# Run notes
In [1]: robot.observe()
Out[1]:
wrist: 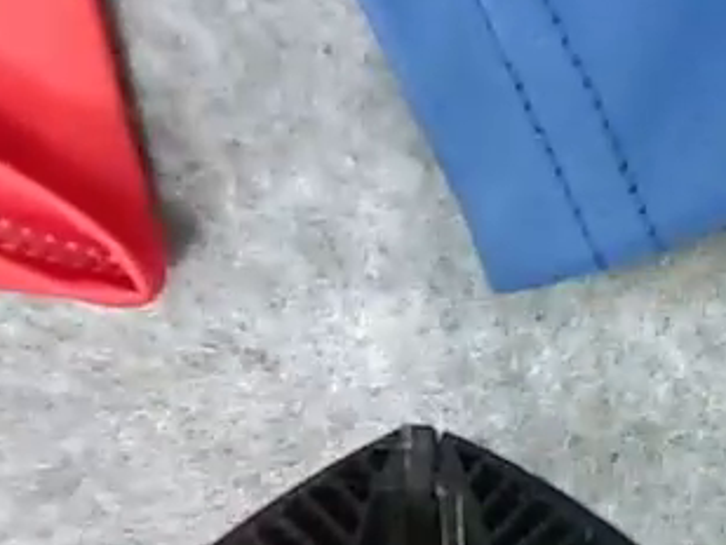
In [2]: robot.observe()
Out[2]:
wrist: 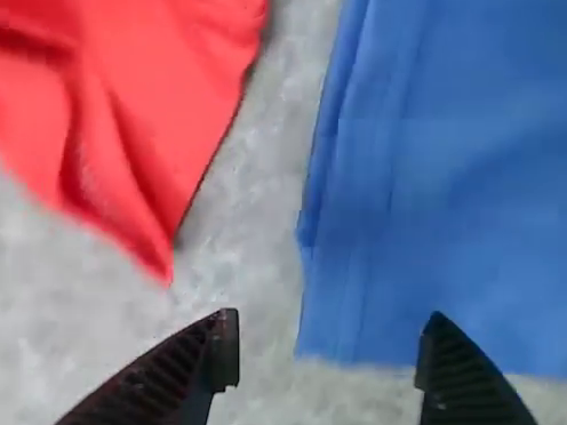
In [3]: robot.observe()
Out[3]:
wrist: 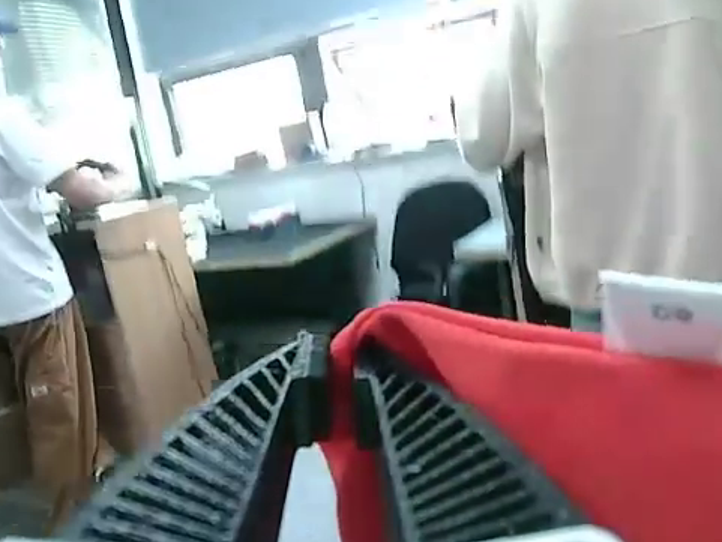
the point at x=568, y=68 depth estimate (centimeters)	99.8
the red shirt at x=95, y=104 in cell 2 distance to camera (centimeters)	13.5
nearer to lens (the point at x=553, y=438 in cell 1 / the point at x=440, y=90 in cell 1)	point at x=440, y=90 in cell 1
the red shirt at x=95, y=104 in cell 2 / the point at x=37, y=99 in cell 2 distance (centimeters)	1.4
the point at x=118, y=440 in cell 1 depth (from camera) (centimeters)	16.0
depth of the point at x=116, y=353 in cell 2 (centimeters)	18.2
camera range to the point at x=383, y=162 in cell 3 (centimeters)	257.5
